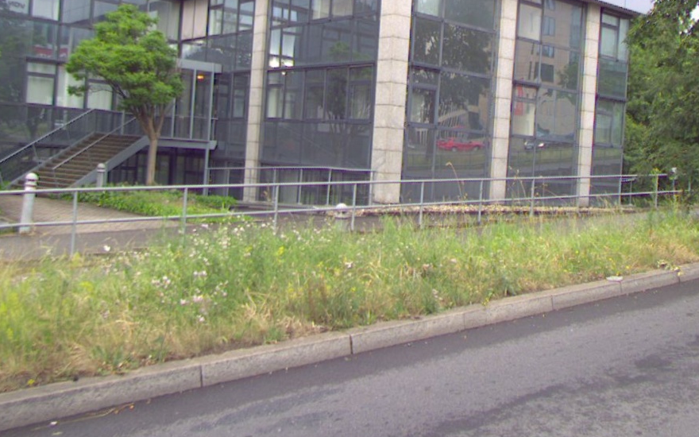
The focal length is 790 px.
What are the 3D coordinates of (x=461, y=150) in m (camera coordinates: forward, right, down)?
(26.08, 3.71, -2.18)

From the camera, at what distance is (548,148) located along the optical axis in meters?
28.8

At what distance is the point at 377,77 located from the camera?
949 inches

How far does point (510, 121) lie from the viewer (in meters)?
27.2

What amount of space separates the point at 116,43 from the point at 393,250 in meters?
20.2

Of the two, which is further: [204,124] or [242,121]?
[204,124]

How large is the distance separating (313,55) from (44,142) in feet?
40.5

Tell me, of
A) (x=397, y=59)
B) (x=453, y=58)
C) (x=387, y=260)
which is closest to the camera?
(x=387, y=260)

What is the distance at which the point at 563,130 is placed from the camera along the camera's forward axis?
29.4m

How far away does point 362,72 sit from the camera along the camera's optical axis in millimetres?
25741

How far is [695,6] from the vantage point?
15261 millimetres

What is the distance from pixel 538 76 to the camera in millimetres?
28231

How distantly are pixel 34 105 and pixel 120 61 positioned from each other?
698cm

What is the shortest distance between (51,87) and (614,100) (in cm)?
2302

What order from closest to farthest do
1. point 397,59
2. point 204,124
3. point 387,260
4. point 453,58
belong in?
point 387,260 → point 397,59 → point 453,58 → point 204,124

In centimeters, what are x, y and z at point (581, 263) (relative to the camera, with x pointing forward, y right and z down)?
(854, 248, 45)

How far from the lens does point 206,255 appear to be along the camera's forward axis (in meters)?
6.48

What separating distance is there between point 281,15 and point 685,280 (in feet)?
80.1

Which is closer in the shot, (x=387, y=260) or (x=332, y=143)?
(x=387, y=260)

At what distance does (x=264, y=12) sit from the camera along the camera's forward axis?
96.0 feet

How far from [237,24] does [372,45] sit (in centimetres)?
853

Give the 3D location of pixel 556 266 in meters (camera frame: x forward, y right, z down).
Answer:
(8.12, 2.10, 0.46)

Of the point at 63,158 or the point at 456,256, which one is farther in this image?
the point at 63,158
